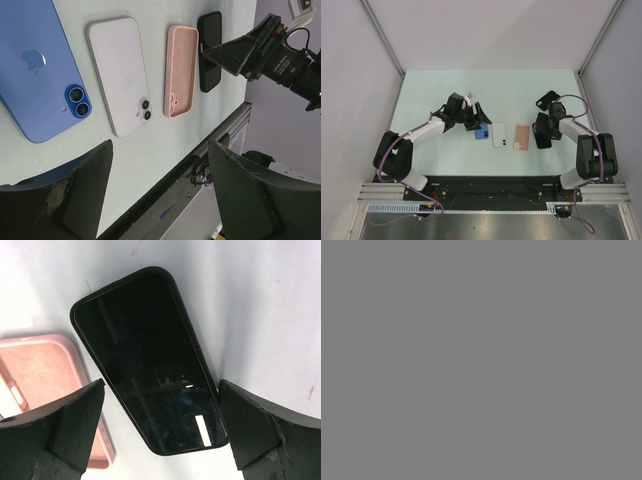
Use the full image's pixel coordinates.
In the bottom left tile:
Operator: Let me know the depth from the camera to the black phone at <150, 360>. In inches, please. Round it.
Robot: Approximately 6 in.
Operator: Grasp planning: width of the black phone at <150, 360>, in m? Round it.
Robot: Approximately 0.08 m.
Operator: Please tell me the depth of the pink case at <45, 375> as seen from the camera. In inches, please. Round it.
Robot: Approximately 7 in.
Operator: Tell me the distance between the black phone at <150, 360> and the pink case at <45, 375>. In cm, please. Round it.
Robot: Approximately 10 cm.
